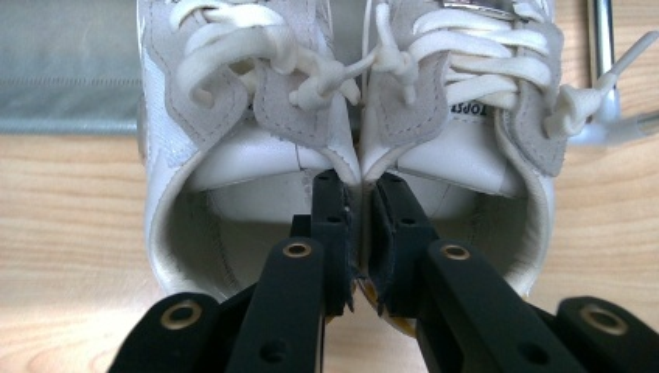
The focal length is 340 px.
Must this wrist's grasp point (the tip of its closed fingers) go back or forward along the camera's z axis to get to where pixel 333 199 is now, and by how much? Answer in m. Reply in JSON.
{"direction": "back", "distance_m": 0.024}

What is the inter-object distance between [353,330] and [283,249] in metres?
0.112

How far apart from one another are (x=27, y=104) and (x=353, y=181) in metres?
0.177

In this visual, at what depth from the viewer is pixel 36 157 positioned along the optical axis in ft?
0.558

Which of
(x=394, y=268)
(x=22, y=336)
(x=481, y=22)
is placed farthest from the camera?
(x=22, y=336)

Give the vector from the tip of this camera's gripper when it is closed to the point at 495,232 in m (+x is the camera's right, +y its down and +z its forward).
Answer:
(0.056, 0.012, 0.019)

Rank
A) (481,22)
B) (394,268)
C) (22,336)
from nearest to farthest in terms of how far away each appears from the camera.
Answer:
(394,268) → (481,22) → (22,336)

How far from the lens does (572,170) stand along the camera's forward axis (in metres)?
0.174

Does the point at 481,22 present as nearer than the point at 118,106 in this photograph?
Yes

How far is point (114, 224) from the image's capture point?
16.8 cm

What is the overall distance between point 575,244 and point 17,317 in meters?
0.279

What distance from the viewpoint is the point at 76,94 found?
0.170 metres

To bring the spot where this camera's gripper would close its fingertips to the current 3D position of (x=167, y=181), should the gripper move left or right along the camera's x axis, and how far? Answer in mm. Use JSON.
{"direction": "left", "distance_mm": 52}

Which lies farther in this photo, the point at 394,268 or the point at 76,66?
the point at 76,66

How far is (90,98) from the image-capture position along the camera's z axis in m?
0.169

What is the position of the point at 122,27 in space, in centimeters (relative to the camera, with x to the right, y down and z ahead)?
(-10.8, -8.3, 17.4)

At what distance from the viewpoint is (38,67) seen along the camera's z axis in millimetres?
172

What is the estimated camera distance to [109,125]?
16.6cm

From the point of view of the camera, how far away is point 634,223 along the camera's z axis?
172mm

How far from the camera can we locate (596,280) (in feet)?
0.555

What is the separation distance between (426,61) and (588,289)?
0.153 m

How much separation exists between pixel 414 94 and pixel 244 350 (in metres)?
0.076

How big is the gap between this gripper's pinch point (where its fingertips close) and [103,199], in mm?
135

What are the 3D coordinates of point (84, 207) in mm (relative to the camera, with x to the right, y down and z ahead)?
(-123, 11, 169)

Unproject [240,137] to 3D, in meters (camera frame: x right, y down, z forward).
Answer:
(-0.025, -0.014, 0.094)

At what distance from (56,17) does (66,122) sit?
5.7 cm

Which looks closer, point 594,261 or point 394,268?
point 394,268
